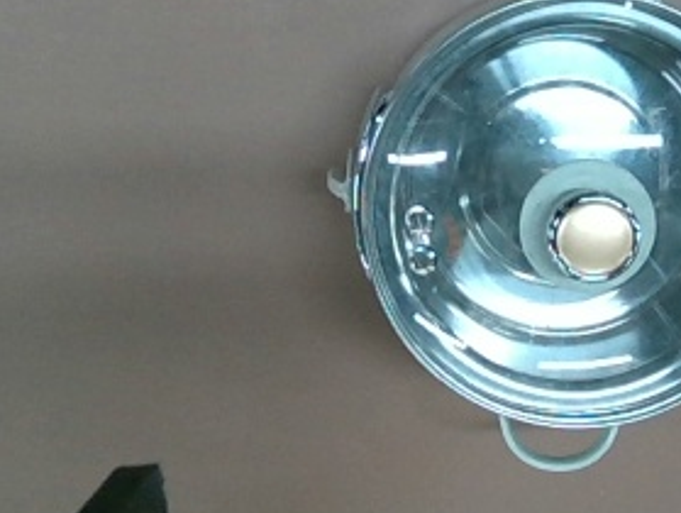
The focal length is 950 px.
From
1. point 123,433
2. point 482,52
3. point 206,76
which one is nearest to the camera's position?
point 482,52

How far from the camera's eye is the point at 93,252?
2.235ft

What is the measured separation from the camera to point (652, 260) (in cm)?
57.9

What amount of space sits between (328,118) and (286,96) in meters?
0.031

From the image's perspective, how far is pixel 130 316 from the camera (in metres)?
0.689

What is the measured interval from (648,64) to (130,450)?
44.2 centimetres

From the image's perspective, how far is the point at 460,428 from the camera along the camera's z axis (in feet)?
2.228

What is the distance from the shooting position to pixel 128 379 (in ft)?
2.295

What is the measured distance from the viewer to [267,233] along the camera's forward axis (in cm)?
66.3

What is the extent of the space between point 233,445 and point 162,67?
26.6cm

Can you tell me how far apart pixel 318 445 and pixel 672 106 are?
340 millimetres

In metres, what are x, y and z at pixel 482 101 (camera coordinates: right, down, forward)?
(0.087, -0.095, 0.572)

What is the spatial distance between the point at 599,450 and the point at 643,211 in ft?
0.742

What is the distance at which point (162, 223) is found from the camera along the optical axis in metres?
0.670

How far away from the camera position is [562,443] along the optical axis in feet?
2.194

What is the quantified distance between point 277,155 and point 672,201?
0.264 m

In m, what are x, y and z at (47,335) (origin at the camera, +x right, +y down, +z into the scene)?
(-0.195, 0.051, 0.699)

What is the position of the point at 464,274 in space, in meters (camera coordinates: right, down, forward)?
(0.075, 0.010, 0.564)

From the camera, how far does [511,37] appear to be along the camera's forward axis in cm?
52.7

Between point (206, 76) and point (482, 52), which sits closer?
point (482, 52)

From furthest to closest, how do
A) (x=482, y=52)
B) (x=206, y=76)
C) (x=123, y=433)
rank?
(x=123, y=433)
(x=206, y=76)
(x=482, y=52)
